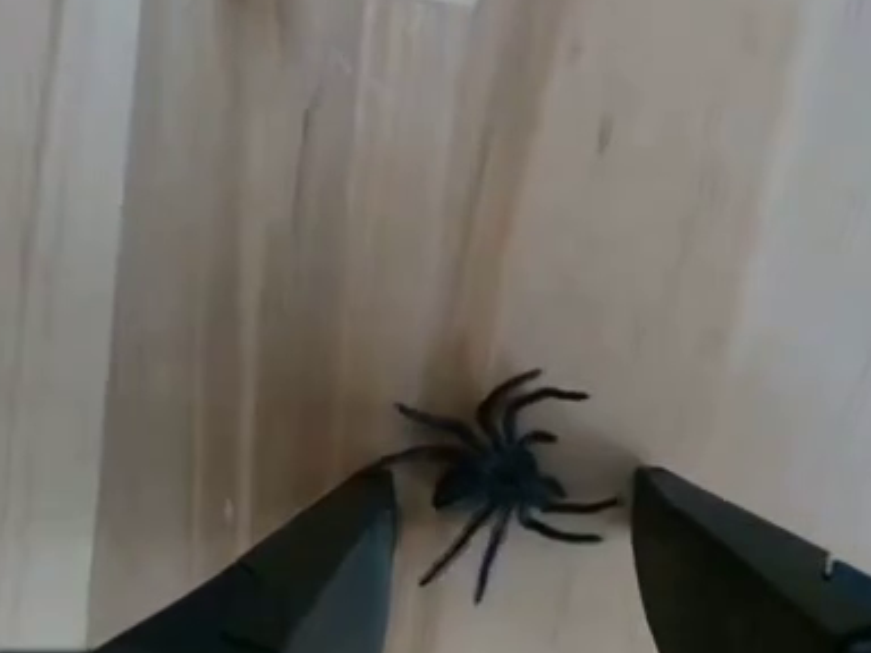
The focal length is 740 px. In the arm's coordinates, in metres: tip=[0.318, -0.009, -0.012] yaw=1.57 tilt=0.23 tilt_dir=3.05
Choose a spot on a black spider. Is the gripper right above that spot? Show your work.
Black spider: at (495, 475)
Going straight down, the gripper lands at: (521, 496)
Error right in the image ~ -0.004 m
Error up in the image ~ 0.004 m
Image right, in the arm's axes = (cos(yaw), sin(yaw)) = (cos(1.57), sin(1.57)) = (0.001, 1.000)
Image up, in the arm's axes = (-sin(yaw), cos(yaw)) = (-1.000, 0.001)
Move = error right * image right + error up * image up = -0.004 * (0.001, 1.000) + 0.004 * (-1.000, 0.001) = (-0.004, -0.004) m
Target = tip + move = (0.318, -0.009) + (-0.004, -0.004) = (0.314, -0.013) m
Length of the move = sqrt((-0.004)**2 + (-0.004)**2) = 0.006 m
Lined up (within 0.02 m)? 0.006 < 0.02, so yes
